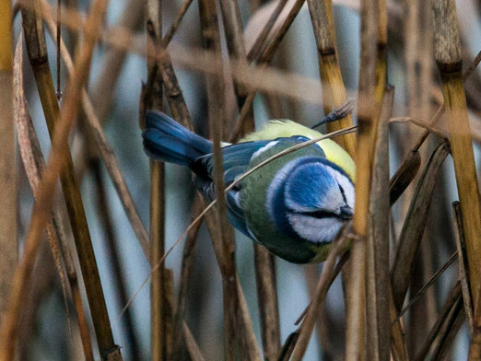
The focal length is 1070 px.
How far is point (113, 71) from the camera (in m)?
0.536
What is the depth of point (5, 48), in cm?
31.8
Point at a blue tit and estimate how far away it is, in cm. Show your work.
Pixel: (273, 189)
Edges: (146, 128), (350, 218)
Span in the image = √((350 - 146)² + (218 - 128)²) = 223 px
Actual span ≈ 10.2 cm
Distance from the camera = focal length × actual span / span in the image = 1070 × 10.2 / 223 = 48.9 cm
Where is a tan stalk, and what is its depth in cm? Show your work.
Pixel: (105, 151)
Edges: (46, 13), (147, 258)
Span in the image = √((147 - 46)² + (258 - 13)²) = 265 px
Actual span ≈ 11.2 cm
Distance from the camera = focal length × actual span / span in the image = 1070 × 11.2 / 265 = 45.2 cm
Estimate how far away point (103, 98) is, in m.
0.537
